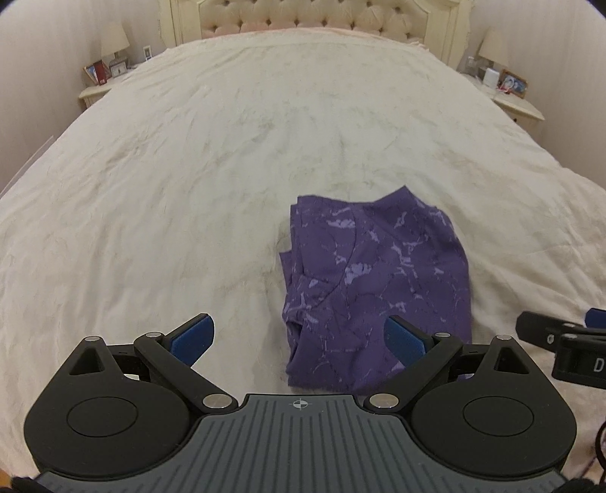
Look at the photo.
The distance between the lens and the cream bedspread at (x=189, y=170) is 48 cm.
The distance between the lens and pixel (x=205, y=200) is 43 cm.
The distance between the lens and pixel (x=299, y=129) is 57 cm.
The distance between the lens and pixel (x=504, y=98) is 115 cm.
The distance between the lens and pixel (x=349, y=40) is 107 cm.
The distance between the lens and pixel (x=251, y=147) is 52 cm.
